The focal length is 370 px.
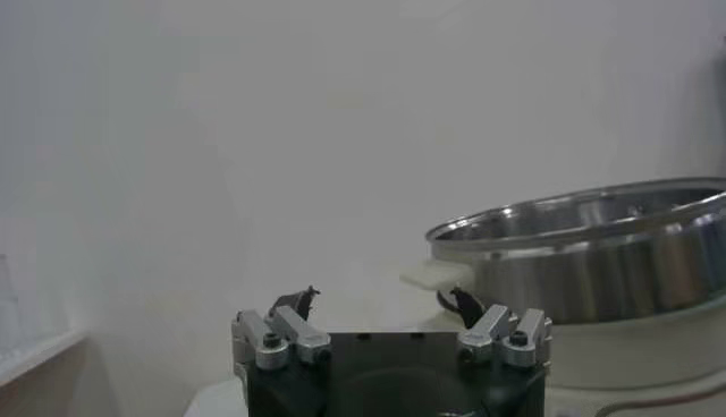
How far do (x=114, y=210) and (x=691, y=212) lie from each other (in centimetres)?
75.5

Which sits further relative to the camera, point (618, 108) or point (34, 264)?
point (618, 108)

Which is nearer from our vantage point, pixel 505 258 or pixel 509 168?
pixel 505 258

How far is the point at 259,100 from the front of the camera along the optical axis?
68.8 cm

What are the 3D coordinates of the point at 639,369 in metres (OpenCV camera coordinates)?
(0.197, 0.115, 0.265)

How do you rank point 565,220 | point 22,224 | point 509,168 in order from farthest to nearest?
point 509,168 > point 22,224 > point 565,220

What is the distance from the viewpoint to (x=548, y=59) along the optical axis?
826mm

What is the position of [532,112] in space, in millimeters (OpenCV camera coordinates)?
(369, -215, 818)

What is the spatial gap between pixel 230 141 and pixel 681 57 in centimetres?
107.4

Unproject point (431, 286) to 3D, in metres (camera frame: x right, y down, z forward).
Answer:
(0.056, 0.064, 0.315)

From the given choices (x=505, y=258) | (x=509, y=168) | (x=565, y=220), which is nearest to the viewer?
(x=505, y=258)

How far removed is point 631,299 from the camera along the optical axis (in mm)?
255

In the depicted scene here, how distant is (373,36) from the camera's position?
29.08 inches

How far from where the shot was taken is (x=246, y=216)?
2.252 ft

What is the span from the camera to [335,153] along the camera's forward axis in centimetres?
72.4

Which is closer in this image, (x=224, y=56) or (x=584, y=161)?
(x=224, y=56)

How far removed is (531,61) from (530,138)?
17.0cm

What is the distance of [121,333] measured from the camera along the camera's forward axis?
0.642m

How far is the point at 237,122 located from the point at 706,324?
0.675 metres

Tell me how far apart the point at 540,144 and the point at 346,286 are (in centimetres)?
52.5

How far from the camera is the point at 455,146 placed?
779mm

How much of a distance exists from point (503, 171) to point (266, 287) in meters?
0.544

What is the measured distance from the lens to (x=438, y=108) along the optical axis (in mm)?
771
